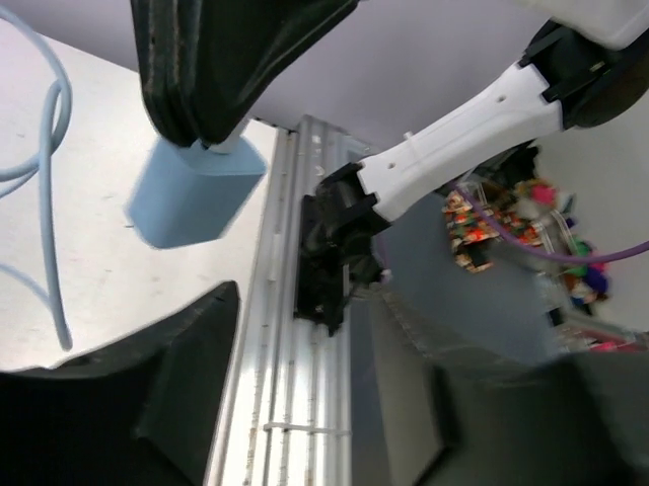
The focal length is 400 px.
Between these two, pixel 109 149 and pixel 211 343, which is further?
pixel 109 149

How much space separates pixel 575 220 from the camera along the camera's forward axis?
2.39m

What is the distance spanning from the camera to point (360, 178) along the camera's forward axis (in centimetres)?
43.7

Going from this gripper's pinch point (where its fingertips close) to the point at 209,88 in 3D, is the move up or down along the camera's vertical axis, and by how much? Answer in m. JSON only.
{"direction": "up", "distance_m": 0.049}

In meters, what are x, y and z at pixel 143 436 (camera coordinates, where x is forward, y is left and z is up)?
(0.071, 0.031, -0.034)

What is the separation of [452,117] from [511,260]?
46.8 centimetres

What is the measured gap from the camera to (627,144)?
2.19 meters

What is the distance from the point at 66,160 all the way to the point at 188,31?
0.48 metres

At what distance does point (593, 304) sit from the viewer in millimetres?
2204

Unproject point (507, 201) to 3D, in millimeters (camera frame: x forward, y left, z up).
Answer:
(831, -400, 94)

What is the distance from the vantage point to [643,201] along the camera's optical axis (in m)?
2.04

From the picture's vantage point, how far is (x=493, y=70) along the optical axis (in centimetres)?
64.4

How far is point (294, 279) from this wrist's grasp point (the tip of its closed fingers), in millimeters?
370

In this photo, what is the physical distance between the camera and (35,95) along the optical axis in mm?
499

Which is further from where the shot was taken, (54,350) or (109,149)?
(109,149)

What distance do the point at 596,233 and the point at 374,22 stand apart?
7.370 feet

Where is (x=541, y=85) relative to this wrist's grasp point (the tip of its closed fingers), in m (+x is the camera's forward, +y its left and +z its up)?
(0.196, -0.202, 0.158)

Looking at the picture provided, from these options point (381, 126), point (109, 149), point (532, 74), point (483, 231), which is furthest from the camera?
point (381, 126)

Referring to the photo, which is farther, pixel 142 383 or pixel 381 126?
pixel 381 126

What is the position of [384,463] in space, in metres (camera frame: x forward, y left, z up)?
(0.441, -0.076, -0.242)

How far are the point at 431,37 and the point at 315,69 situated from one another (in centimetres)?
18.5

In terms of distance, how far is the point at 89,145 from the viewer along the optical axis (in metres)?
0.49

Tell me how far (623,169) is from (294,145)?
2.31 metres

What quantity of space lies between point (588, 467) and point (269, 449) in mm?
416

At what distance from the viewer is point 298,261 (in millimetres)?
532

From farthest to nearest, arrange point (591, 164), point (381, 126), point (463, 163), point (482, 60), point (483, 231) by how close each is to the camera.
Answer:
point (591, 164) → point (381, 126) → point (483, 231) → point (482, 60) → point (463, 163)

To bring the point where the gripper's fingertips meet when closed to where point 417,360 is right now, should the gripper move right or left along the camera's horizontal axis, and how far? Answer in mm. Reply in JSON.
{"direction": "right", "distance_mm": 25}
